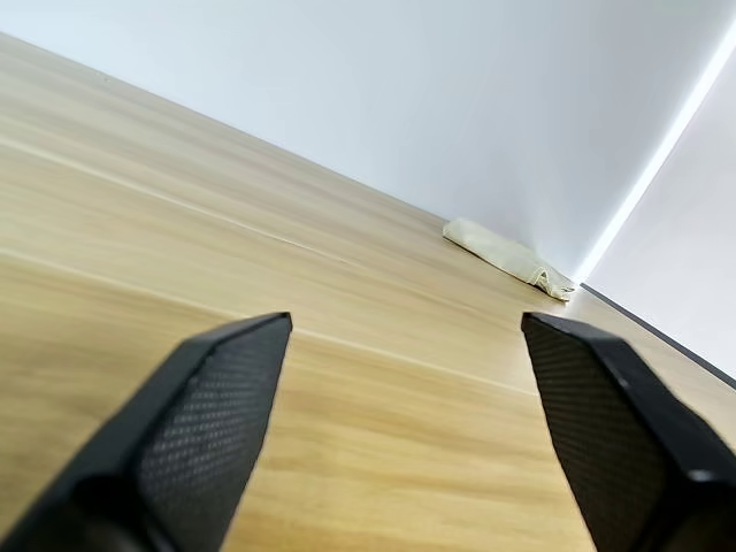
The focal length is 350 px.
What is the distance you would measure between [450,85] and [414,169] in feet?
0.49

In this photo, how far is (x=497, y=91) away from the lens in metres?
0.63

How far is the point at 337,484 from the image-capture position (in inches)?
4.88

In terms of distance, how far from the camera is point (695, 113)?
2.334ft

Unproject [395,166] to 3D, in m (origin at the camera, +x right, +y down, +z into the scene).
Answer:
(0.041, -0.241, 0.659)

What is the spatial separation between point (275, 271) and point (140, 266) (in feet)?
0.26

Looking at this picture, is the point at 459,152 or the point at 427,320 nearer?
the point at 427,320

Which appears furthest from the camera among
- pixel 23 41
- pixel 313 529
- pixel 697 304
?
pixel 697 304

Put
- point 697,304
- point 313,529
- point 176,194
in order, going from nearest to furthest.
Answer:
point 313,529 → point 176,194 → point 697,304

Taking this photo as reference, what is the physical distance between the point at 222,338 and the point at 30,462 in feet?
0.25

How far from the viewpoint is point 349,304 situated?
0.25 metres

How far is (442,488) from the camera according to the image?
0.467 feet

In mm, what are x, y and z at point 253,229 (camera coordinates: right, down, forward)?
(-98, -53, 288)

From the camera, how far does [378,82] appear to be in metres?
0.59

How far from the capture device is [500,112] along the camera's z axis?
64.3 cm

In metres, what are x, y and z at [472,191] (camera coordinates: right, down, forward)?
(0.200, -0.206, 0.705)

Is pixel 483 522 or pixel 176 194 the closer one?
pixel 483 522

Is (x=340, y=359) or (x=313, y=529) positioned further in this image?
(x=340, y=359)

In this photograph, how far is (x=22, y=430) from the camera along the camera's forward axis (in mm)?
98

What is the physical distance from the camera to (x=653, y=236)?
74.5 centimetres

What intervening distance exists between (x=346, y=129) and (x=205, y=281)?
50.9 cm

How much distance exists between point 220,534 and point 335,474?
0.06 m

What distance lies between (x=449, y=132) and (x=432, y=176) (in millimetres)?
80
